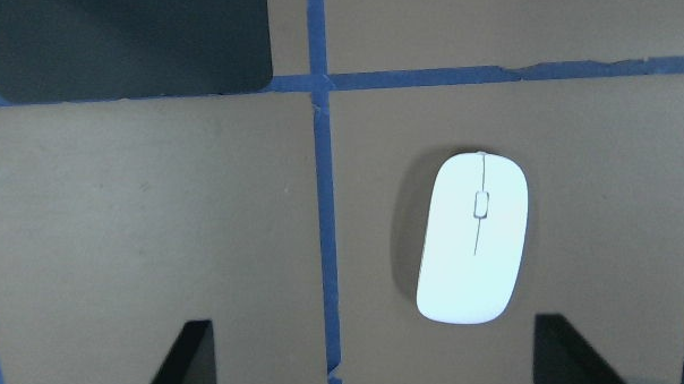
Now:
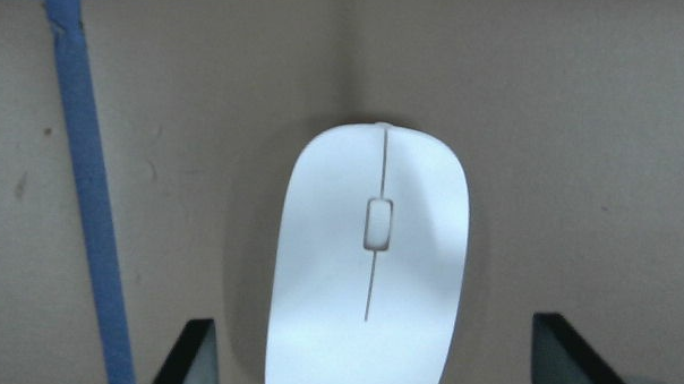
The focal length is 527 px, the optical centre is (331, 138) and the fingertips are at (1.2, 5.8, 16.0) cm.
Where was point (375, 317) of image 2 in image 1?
[479, 253]
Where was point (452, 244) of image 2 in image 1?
[519, 214]
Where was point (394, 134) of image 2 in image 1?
[488, 158]
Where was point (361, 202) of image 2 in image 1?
[472, 193]
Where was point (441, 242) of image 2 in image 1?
[513, 214]
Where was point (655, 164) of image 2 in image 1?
[631, 172]
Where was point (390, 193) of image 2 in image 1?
[487, 188]
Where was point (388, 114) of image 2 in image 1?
[483, 147]
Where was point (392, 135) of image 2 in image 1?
[487, 158]
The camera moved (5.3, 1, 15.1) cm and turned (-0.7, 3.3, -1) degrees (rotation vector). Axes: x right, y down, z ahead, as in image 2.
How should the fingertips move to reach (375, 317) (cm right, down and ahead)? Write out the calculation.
Same point in image 1: (479, 253)
Lens distortion: small
Corrected for the turn = (479, 253) rotated by (0.7, -3.3, 1) degrees = (444, 247)
Disparity in y = 247 - 317 = -70 px
Pixels from centre = 247 - 138 = 109 px
Depth = (focal length * move down - pixels from centre * move ahead) / disparity = (527 * 1 - 109 * 15.1) / (-70) = (527 - 1645.9) / (-70) = -1118.9 / (-70) = 16.0 cm
Right of the camera = (x - centre x) * depth / focal length = (375 - 331) * 16.0 / 527 = 1.3 cm
Down from the camera = (y - centre y) * depth / focal length = (317 - 138) * 16.0 / 527 = 5.4 cm
From the fingertips = (right, down, depth) - fingertips = (1.3, 5.4, 16.0) - (1.2, 5.8, 16.0) = (0.1, -0.4, 0.0) cm
Between the fingers? yes
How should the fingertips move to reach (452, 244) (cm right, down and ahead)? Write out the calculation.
Same point in image 1: (519, 214)
Lens distortion: small
Corrected for the turn = (519, 214) rotated by (0.7, -3.3, 1) degrees = (484, 209)
Disparity in y = 209 - 244 = -35 px
Pixels from centre = 209 - 138 = 71 px
Depth = (focal length * move down - pixels from centre * move ahead) / disparity = (527 * 1 - 71 * 15.1) / (-35) = (527 - 1072.1) / (-35) = -545.1 / (-35) = 15.6 cm
Right of the camera = (x - centre x) * depth / focal length = (452 - 331) * 15.6 / 527 = 3.6 cm
Down from the camera = (y - centre y) * depth / focal length = (244 - 138) * 15.6 / 527 = 3.1 cm
From the fingertips = (right, down, depth) - fingertips = (3.6, 3.1, 15.6) - (1.2, 5.8, 16.0) = (2.4, -2.7, -0.4) cm
Between the fingers? no
